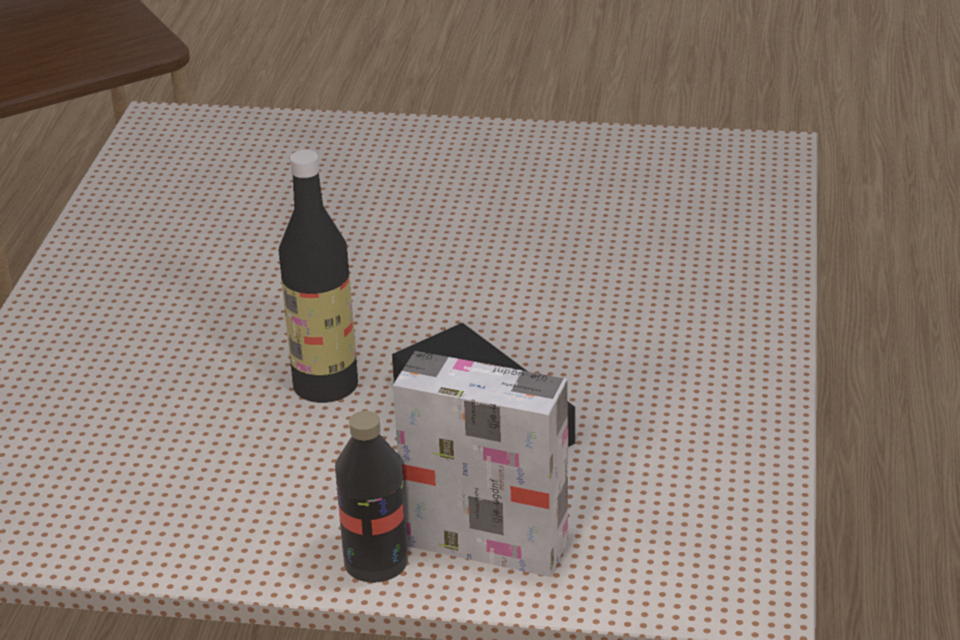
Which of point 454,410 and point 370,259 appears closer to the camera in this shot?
point 454,410

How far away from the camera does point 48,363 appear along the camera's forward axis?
2.23 meters

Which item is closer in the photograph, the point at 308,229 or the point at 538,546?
the point at 538,546

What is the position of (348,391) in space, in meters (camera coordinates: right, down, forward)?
(-0.151, 0.082, 2.152)

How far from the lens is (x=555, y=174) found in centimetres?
255.3

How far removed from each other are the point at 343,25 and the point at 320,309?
2474 mm

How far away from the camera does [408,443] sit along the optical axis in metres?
1.86

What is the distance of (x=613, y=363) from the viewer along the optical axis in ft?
7.19

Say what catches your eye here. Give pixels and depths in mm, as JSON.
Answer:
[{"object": "bottle", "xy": [316, 292], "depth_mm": 2059}]

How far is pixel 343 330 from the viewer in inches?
82.82

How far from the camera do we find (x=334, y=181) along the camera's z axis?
255.5 centimetres

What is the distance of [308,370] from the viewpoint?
212.2cm

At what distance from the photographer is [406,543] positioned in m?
1.91

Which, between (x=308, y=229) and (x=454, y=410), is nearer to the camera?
(x=454, y=410)

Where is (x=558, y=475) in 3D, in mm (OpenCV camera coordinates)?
(77, 153, 1853)

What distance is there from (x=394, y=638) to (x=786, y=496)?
934 mm

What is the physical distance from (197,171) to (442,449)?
885mm

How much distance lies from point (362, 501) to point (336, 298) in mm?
315
